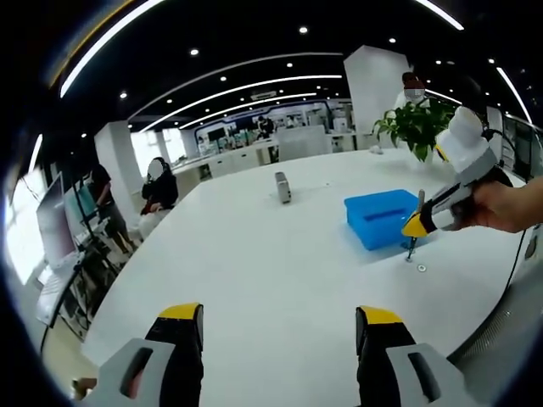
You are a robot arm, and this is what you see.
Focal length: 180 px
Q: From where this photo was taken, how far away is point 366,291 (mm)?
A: Around 222 millimeters.
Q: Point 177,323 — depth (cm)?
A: It's about 7.4 centimeters away.
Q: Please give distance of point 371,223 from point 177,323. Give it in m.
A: Around 0.380 meters, point to point.
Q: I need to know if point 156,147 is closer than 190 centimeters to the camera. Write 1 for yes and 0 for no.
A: 0
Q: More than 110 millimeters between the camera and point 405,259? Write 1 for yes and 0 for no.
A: 1
